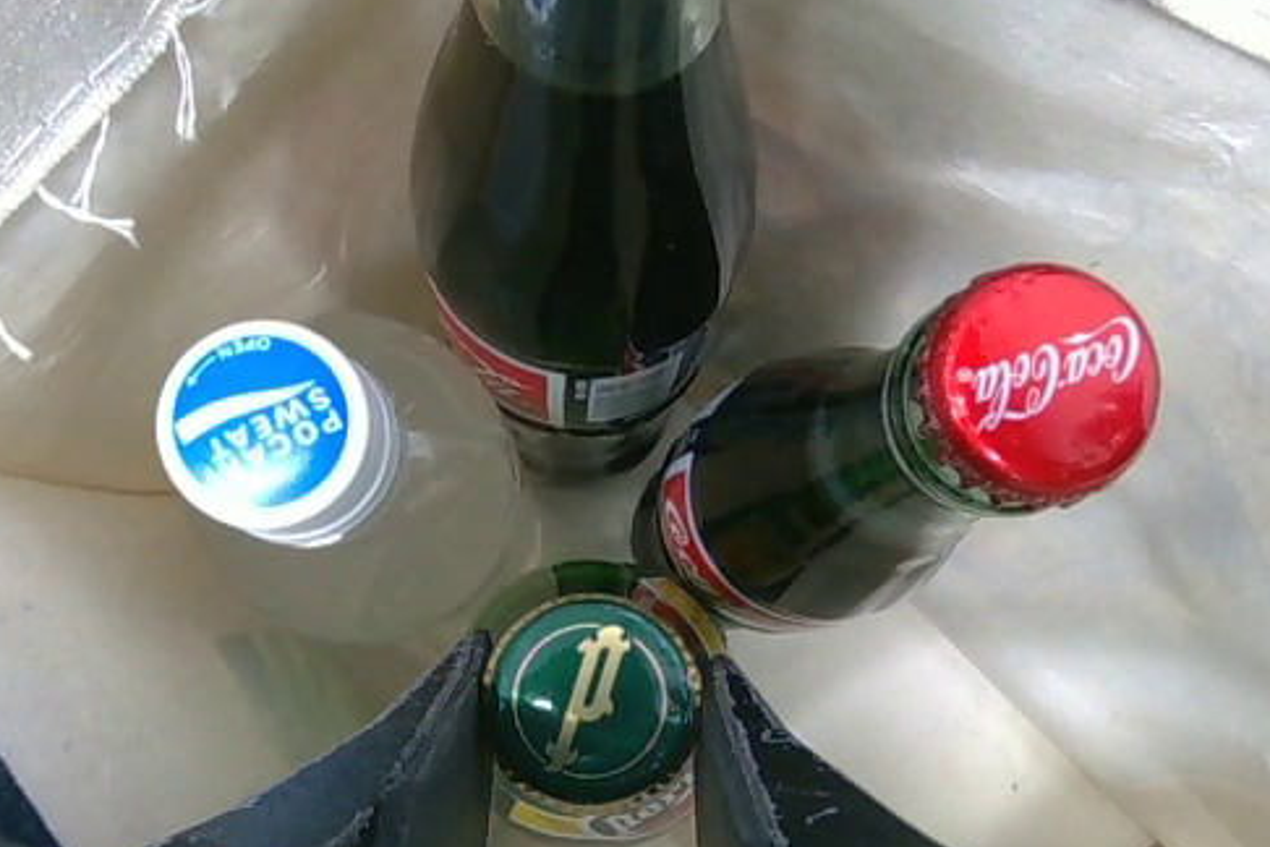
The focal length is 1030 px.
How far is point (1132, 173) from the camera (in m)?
0.16
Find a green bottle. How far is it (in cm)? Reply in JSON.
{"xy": [602, 654], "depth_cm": 12.7}
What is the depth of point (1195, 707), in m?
0.28
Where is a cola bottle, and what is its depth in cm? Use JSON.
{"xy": [584, 150], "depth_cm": 13.0}
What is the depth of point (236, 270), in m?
0.16
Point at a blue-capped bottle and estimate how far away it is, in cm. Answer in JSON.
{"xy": [341, 458], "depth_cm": 14.2}
